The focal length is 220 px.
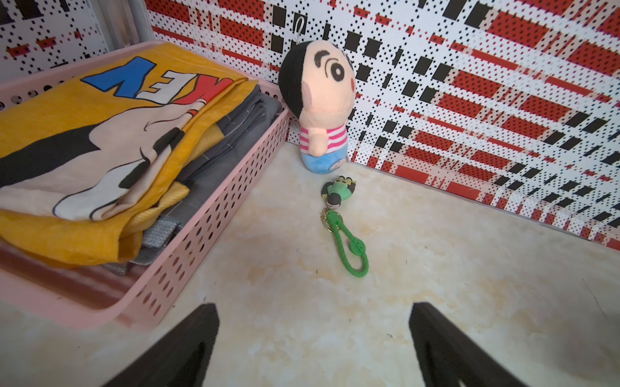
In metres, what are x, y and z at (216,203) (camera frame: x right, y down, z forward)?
(-0.096, 0.012, 0.216)

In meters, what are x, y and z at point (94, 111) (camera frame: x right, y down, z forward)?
(-0.235, -0.080, 0.233)

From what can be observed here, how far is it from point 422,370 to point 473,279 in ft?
0.971

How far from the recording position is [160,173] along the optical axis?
0.646ft

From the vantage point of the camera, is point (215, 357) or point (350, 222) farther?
point (350, 222)

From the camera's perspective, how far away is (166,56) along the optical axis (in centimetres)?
31.2

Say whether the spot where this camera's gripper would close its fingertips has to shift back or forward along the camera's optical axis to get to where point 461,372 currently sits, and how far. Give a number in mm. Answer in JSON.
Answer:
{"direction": "back", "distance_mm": 29}

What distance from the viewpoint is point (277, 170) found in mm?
355

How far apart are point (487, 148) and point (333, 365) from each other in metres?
0.429

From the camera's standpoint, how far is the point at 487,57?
0.308 meters

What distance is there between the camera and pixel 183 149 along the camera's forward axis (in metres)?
0.212

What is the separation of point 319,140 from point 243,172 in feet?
0.379

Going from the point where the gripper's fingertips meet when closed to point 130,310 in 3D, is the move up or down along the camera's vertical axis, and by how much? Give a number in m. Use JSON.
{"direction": "down", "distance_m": 0.023}

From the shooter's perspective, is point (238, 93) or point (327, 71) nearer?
point (327, 71)

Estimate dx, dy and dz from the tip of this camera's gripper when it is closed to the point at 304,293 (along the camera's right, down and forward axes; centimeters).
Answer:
(-1.1, 5.7, 14.9)

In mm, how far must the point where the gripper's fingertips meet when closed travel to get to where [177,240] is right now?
125

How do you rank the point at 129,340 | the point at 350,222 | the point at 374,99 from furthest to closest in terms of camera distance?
1. the point at 374,99
2. the point at 350,222
3. the point at 129,340

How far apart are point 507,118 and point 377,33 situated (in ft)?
0.838

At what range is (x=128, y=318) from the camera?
5.71 inches

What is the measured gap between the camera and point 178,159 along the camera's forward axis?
8.11 inches

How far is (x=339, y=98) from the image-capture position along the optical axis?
0.906 ft

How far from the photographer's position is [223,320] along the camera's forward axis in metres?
0.210

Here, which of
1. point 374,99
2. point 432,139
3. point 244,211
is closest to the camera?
point 244,211

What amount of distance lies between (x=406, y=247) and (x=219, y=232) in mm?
258

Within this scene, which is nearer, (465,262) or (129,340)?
(129,340)

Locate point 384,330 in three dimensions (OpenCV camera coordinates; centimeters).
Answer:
(7.8, 14.4, 23.9)

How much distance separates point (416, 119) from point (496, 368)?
390mm
